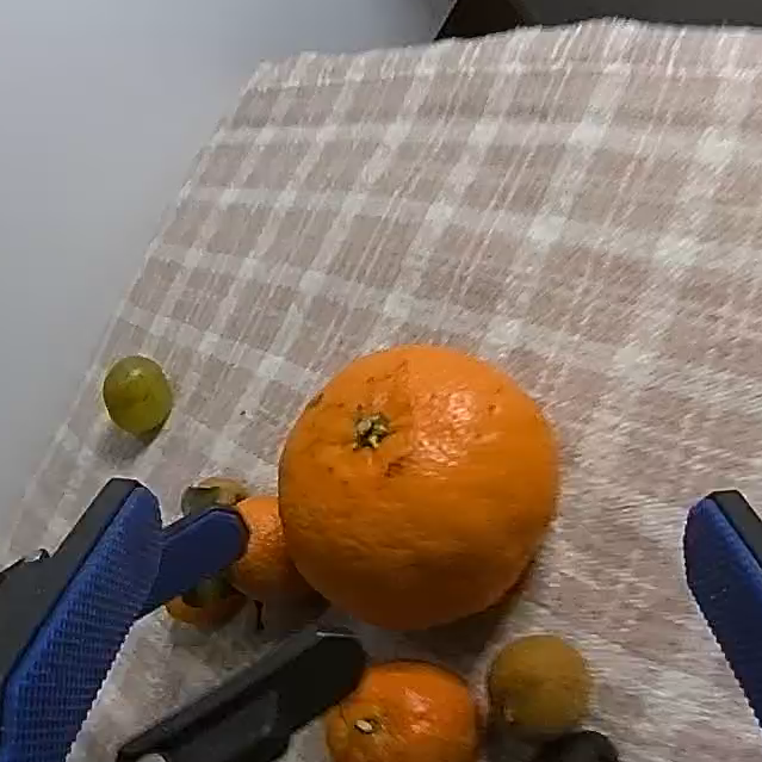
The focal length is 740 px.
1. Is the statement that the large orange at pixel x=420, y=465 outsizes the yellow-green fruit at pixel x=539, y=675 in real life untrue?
no
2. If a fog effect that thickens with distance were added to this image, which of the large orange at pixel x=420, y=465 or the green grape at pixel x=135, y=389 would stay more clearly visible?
the large orange
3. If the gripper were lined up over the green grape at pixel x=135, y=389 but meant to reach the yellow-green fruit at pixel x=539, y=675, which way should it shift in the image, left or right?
right
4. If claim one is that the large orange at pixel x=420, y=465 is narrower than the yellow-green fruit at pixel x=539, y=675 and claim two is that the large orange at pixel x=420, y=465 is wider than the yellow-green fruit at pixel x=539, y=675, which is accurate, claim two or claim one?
claim two
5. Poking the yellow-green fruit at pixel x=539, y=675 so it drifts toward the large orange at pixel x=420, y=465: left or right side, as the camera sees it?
right
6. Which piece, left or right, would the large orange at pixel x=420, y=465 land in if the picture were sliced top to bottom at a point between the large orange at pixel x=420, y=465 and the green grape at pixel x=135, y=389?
right
